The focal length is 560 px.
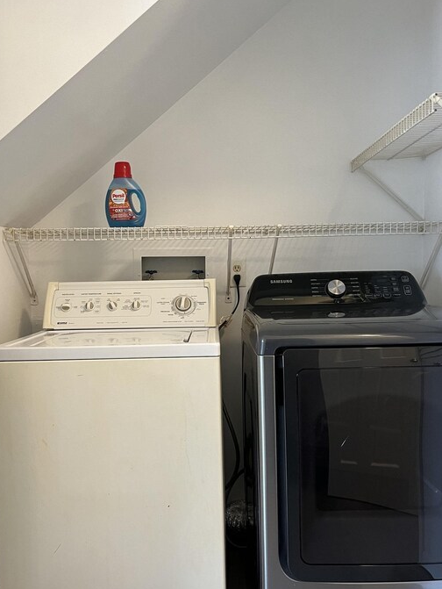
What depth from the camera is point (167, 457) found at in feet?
5.00

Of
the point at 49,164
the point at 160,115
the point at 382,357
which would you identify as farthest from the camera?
the point at 160,115

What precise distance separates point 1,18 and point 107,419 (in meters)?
1.10

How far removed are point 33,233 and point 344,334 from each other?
1.16 m

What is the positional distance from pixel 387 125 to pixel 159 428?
1.49 meters

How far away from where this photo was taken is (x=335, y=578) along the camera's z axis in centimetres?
151

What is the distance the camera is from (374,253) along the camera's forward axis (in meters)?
2.25

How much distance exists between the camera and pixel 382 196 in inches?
88.3

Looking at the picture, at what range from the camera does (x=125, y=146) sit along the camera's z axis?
86.4 inches

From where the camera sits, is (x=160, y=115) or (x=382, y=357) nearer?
(x=382, y=357)

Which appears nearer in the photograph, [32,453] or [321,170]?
[32,453]

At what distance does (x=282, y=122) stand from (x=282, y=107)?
0.06m

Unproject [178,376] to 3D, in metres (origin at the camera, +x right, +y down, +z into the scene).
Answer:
(-0.12, 0.22, 1.52)

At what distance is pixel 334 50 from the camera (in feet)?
7.25

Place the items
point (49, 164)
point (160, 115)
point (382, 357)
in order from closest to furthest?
point (382, 357) → point (49, 164) → point (160, 115)

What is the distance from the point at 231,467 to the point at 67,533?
861mm

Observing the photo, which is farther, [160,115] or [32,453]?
[160,115]

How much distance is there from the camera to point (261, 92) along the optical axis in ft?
7.27

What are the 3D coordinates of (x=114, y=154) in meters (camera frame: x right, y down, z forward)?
(-0.42, -0.55, 2.19)

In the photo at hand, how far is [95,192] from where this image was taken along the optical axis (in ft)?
7.26

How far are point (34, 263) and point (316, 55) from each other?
4.47 feet

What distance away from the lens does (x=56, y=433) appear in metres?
1.52

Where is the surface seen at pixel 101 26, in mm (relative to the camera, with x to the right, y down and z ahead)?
(-309, -689, 1455)
